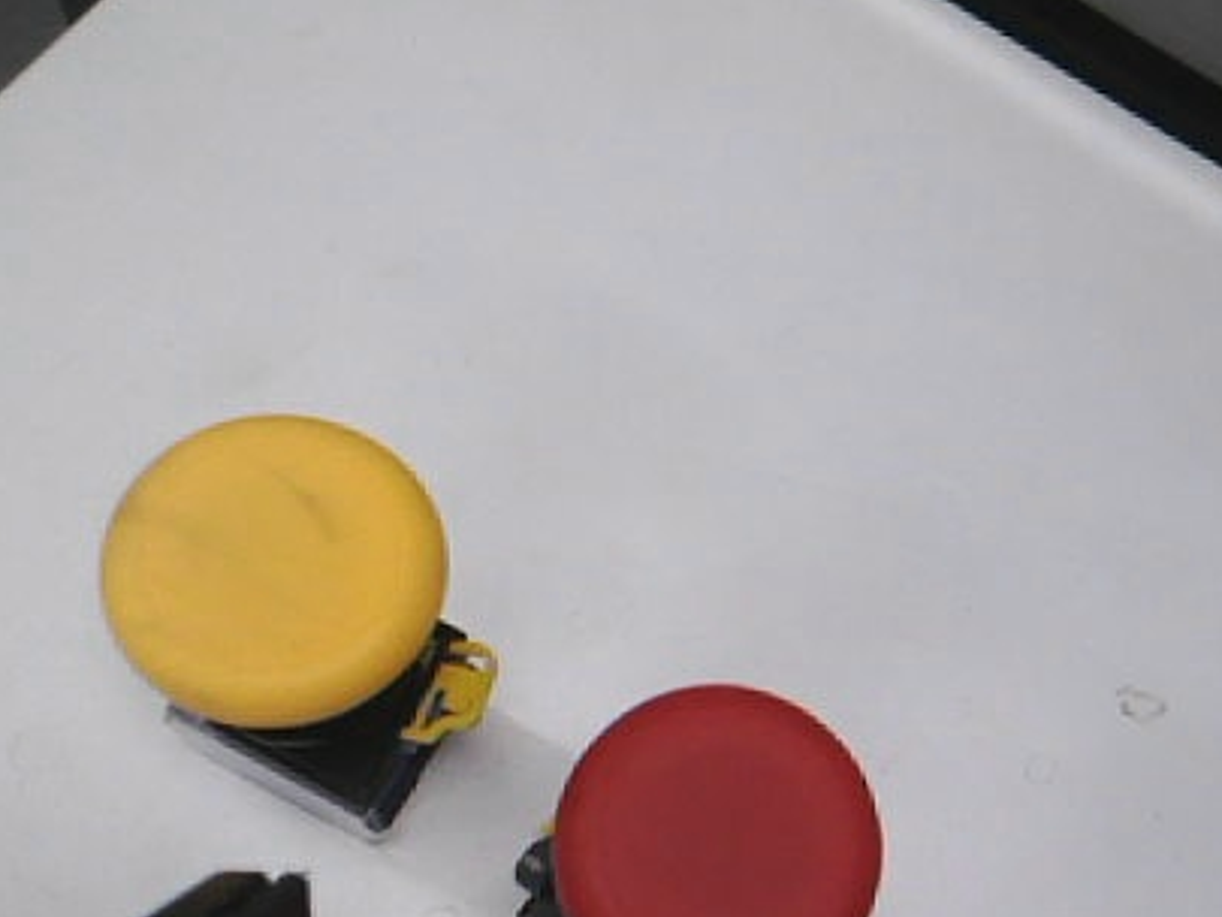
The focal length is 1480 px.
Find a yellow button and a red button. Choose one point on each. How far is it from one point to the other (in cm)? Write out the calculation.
Yellow button: at (276, 553), depth ≈ 17.2 cm
Red button: at (719, 837), depth ≈ 17.1 cm
Difference in the image plane ≈ 6.1 cm
Depth difference = 17.2 − 17.1 = 0.1 cm
Straight-line distance = √(difference in the image plane² + depth difference²) = √(6.1² + 0.1²) = 6.1 cm
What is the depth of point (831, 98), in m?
0.30
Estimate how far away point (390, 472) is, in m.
0.18
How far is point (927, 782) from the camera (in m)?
0.26
